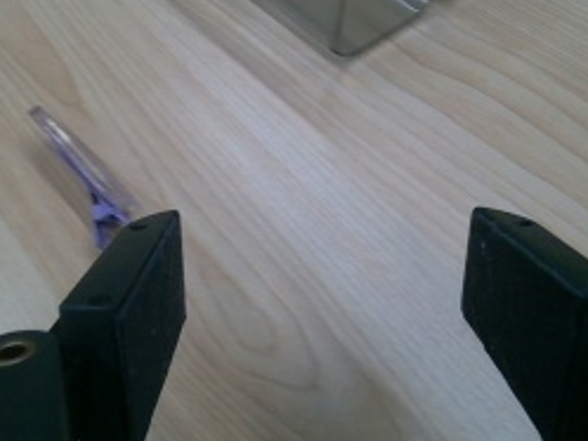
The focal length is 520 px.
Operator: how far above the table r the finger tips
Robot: 34 millimetres
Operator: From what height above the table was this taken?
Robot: 133 millimetres
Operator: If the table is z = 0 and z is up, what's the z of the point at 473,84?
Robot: 0 millimetres
